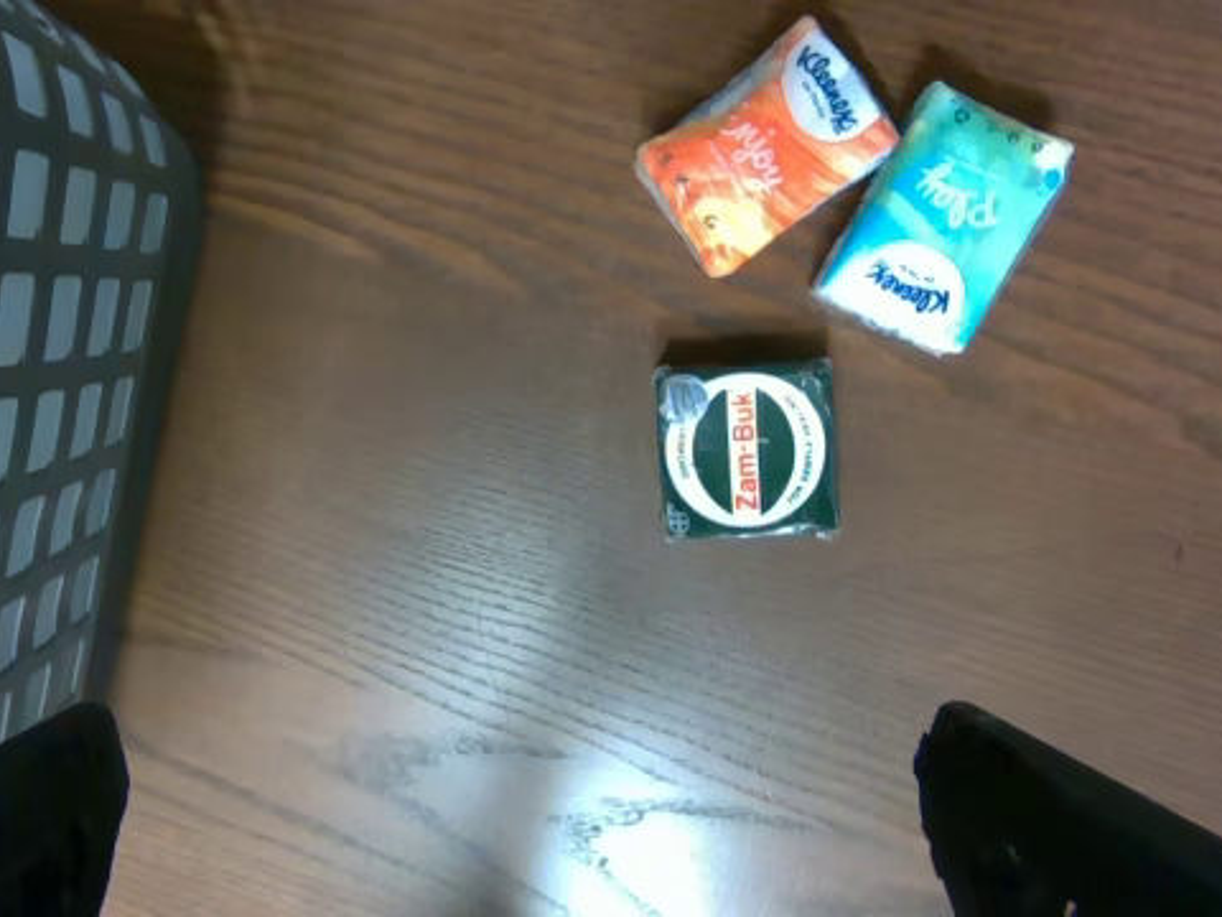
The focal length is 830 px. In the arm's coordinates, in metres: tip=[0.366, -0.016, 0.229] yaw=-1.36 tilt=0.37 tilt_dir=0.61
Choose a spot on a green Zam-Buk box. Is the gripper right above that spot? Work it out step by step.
Green Zam-Buk box: at (747, 419)
Spot straight below the gripper: (602, 472)
Gap right in the picture: about 0.052 m
Gap up in the picture: about 0.025 m
Picture right, in the arm's axes = (cos(yaw), sin(yaw)) = (cos(-1.36), sin(-1.36)) = (0.209, -0.978)
Picture up, in the arm's axes = (-sin(yaw), cos(yaw)) = (0.978, 0.209)
Move = gap right * picture right + gap up * picture up = 0.052 * (0.209, -0.978) + 0.025 * (0.978, 0.209) = (0.035, -0.046) m
Target = tip + move = (0.366, -0.016) + (0.035, -0.046) = (0.401, -0.062) m
Distance to move = sqrt(0.035^2 + (-0.046)^2) = 0.058 m
Lined up (within 0.02 m)? 0.058 >= 0.02, so no
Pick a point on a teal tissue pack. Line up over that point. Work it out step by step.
Teal tissue pack: at (973, 177)
Spot straight below the gripper: (602, 472)
Gap right in the picture: about 0.118 m
Gap up in the picture: about 0.105 m
Picture right, in the arm's axes = (cos(yaw), sin(yaw)) = (cos(-1.36), sin(-1.36)) = (0.209, -0.978)
Picture up, in the arm's axes = (-sin(yaw), cos(yaw)) = (0.978, 0.209)
Move = gap right * picture right + gap up * picture up = 0.118 * (0.209, -0.978) + 0.105 * (0.978, 0.209) = (0.127, -0.093) m
Target = tip + move = (0.366, -0.016) + (0.127, -0.093) = (0.493, -0.109) m
Distance to move = sqrt(0.127^2 + (-0.093)^2) = 0.157 m
Lined up to begin with (within 0.02 m)? 0.157 >= 0.02, so no
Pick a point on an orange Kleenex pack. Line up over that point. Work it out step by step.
Orange Kleenex pack: at (793, 131)
Spot straight below the gripper: (602, 472)
Gap right in the picture: about 0.061 m
Gap up in the picture: about 0.120 m
Picture right, in the arm's axes = (cos(yaw), sin(yaw)) = (cos(-1.36), sin(-1.36)) = (0.209, -0.978)
Picture up, in the arm's axes = (-sin(yaw), cos(yaw)) = (0.978, 0.209)
Move = gap right * picture right + gap up * picture up = 0.061 * (0.209, -0.978) + 0.120 * (0.978, 0.209) = (0.130, -0.035) m
Target = tip + move = (0.366, -0.016) + (0.130, -0.035) = (0.496, -0.051) m
Distance to move = sqrt(0.130^2 + (-0.035)^2) = 0.135 m
Lined up to begin with (within 0.02 m)? 0.135 >= 0.02, so no
